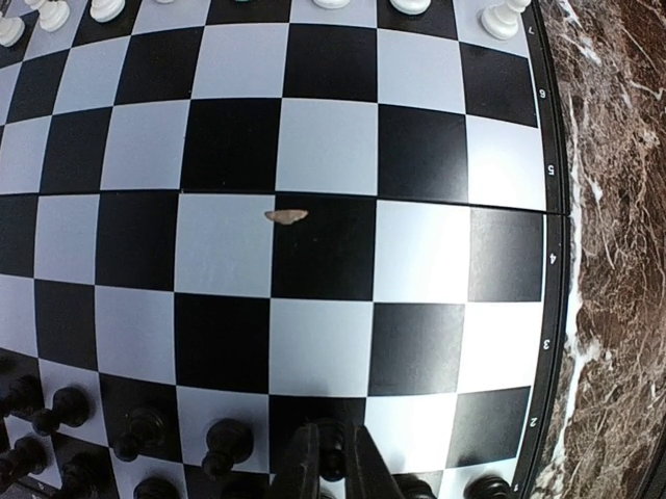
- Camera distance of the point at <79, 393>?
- approx. 10.4 cm
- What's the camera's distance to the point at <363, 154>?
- approx. 11.0 cm
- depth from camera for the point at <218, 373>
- approx. 10.7 cm
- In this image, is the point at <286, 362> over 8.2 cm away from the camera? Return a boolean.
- true
